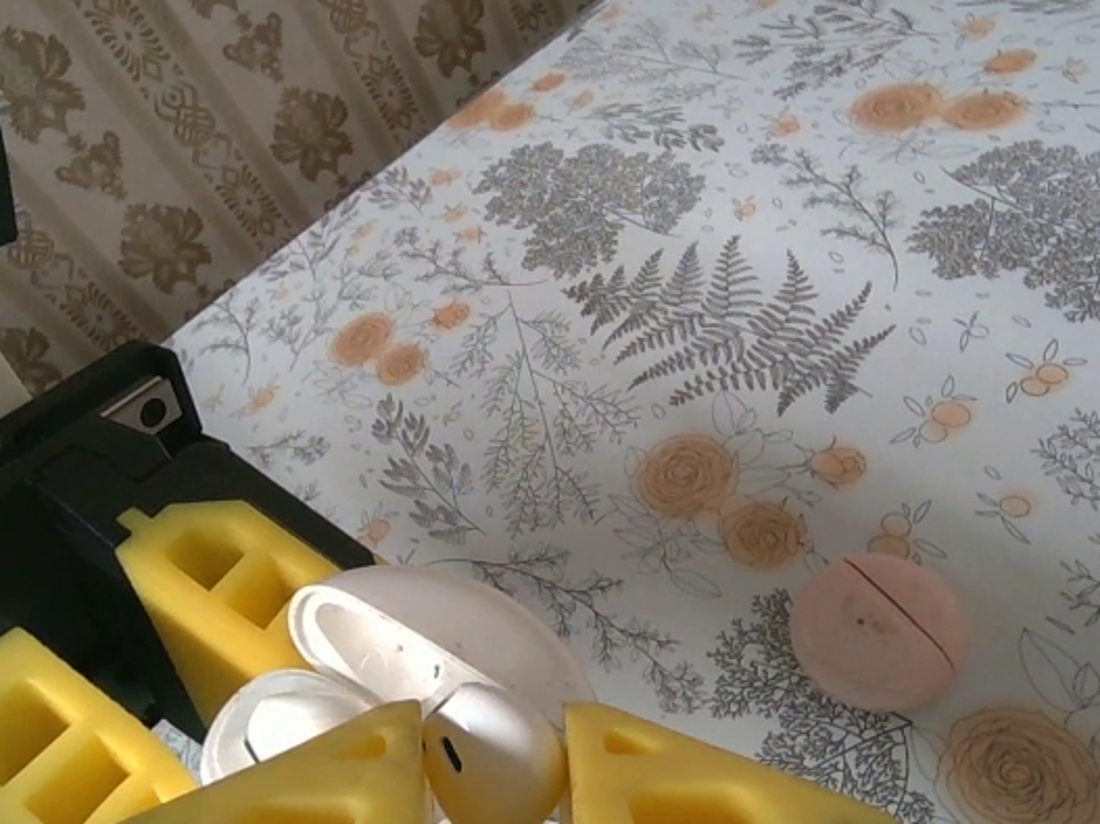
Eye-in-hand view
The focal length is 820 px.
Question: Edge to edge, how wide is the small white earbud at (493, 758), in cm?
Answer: 1.6 cm

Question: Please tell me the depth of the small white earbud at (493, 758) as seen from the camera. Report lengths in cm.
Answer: 8.2 cm

